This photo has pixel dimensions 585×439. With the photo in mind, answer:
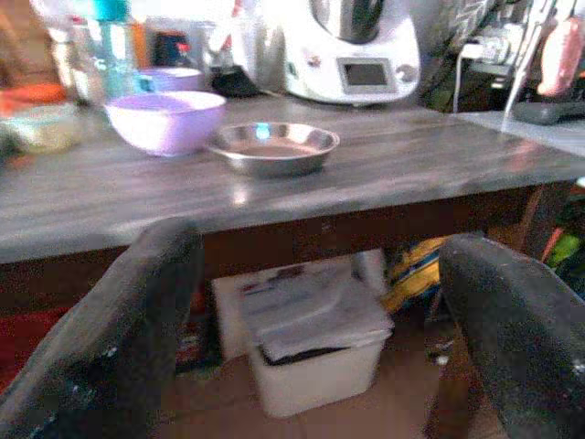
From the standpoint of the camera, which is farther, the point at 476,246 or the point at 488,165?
the point at 488,165

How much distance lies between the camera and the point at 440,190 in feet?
1.351

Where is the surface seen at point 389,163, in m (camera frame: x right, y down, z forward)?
(0.118, -0.070, 0.470)

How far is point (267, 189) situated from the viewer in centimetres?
38.8

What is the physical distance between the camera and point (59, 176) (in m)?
0.403

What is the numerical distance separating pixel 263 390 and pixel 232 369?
8.16 inches

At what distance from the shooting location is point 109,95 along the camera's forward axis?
0.540 m

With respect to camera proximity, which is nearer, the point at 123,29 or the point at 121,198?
the point at 121,198

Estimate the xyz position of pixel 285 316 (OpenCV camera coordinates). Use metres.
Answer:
(-0.025, 0.225, 0.850)

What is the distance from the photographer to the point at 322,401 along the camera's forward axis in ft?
3.064

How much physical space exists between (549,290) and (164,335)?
7.5cm

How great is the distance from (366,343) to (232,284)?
347 mm

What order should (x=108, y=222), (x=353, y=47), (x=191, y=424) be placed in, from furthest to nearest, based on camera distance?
(x=191, y=424) → (x=353, y=47) → (x=108, y=222)

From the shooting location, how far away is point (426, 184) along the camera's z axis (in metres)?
0.412

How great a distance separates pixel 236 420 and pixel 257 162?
0.766 meters

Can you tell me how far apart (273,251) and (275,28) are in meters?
0.650

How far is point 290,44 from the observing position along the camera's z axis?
0.739 meters

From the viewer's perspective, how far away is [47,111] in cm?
48.6

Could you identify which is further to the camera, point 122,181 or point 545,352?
point 122,181

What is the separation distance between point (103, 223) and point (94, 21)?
1.337 ft

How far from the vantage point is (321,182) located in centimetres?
41.1

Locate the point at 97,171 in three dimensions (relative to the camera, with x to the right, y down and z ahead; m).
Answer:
(-0.226, -0.053, 0.419)

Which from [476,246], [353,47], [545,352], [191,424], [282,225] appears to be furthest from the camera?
[191,424]
